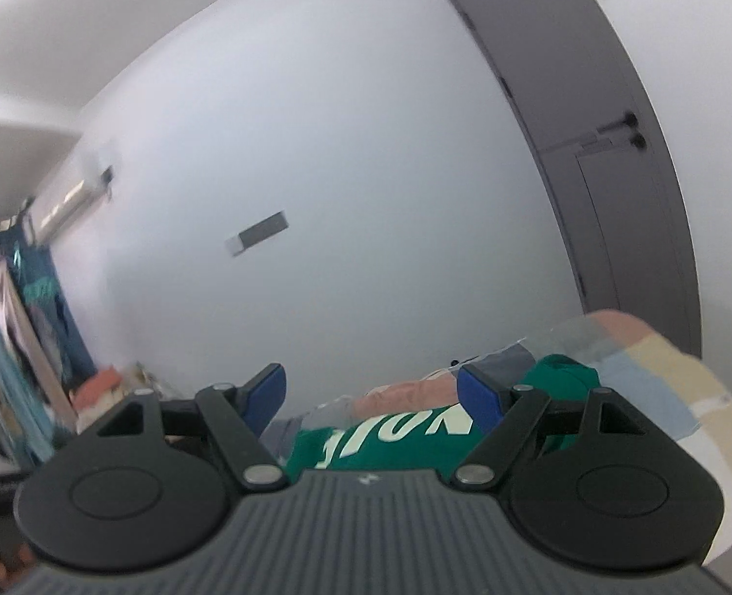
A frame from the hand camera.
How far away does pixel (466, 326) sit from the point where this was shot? 65.4 inches
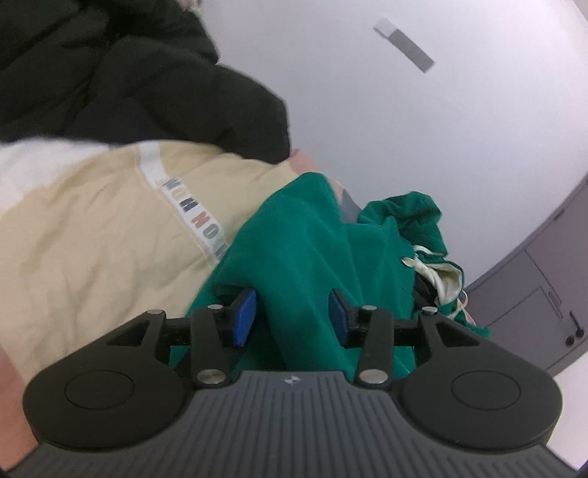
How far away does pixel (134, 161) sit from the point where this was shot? 8.9 inches
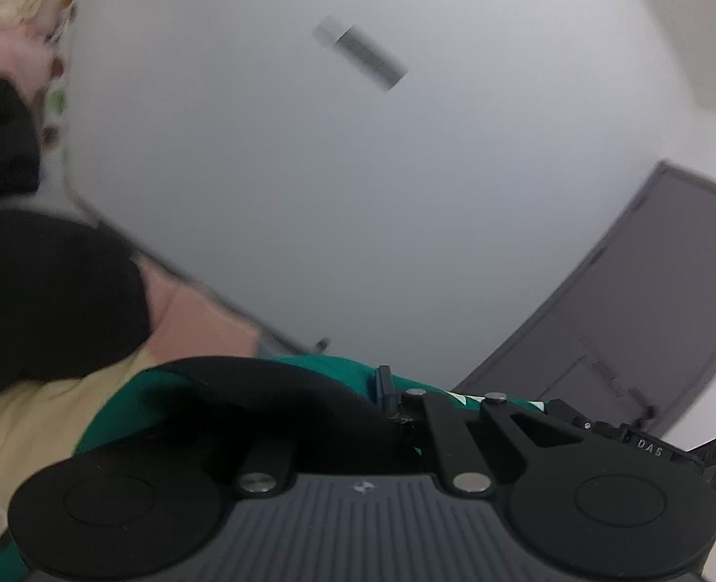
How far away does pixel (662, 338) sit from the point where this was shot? 43.2 inches
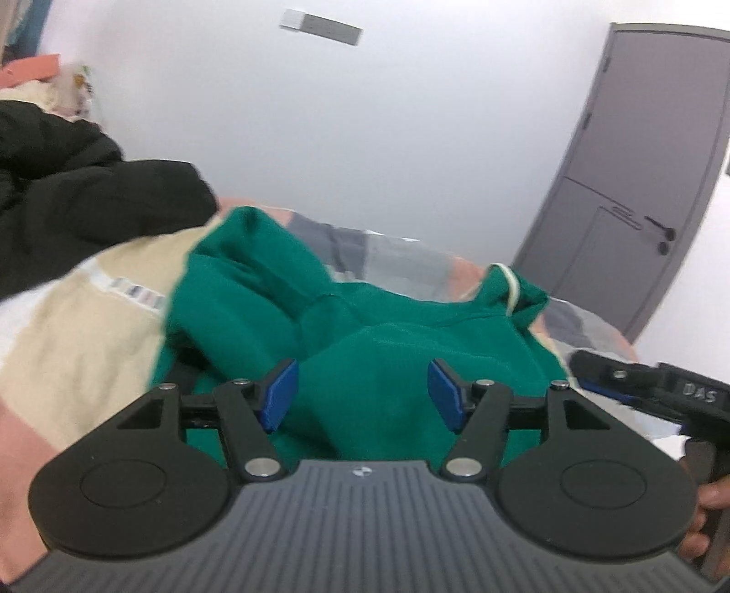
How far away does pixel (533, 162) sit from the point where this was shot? 61.4 inches
